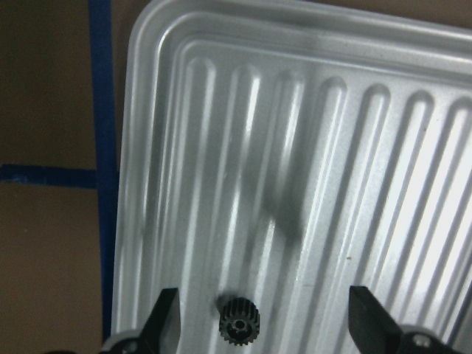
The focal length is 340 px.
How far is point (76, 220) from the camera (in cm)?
17.7
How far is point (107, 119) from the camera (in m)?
0.163
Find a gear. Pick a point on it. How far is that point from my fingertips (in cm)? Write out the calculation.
Where the fingertips would meet: pixel (262, 300), depth: about 16.0 cm
Gear: pixel (240, 320), depth: about 18.1 cm
Ahead = object depth - fingertip depth = 18.1 - 16.0 = 2.1 cm
Right of the fingertips: about -1.0 cm
Down from the fingertips: about 1.8 cm
Total distance = sqrt(ahead^2 + right^2 + down^2) = sqrt(2.1^2 + (-1.0)^2 + 1.8^2) = 2.9 cm
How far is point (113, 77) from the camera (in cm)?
15.7
